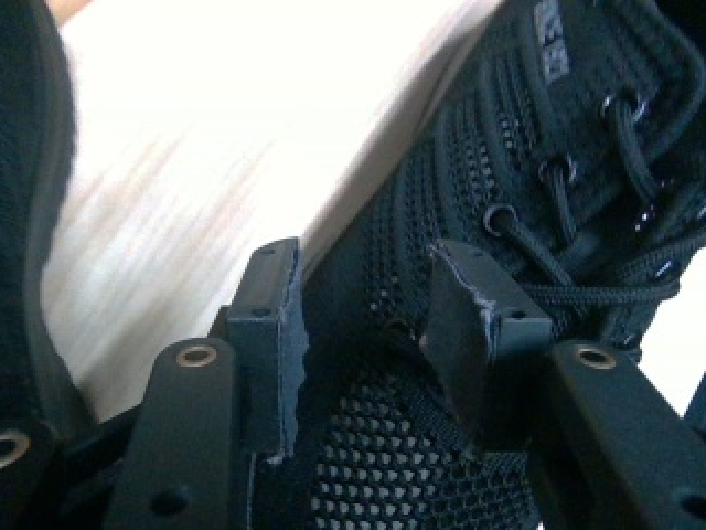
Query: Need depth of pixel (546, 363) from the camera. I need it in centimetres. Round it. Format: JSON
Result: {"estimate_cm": 8}
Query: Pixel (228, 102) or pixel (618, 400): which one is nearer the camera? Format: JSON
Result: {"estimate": "pixel (618, 400)"}
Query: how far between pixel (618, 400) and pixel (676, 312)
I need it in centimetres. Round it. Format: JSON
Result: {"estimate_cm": 18}
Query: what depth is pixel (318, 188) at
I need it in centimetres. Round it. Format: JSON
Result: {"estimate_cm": 20}
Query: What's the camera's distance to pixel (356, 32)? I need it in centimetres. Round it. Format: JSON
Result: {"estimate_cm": 22}
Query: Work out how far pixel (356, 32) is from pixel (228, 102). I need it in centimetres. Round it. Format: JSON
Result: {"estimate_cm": 7}
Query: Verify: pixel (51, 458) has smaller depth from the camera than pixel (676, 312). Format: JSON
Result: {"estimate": true}
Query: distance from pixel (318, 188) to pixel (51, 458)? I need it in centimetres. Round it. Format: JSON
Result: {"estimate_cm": 15}
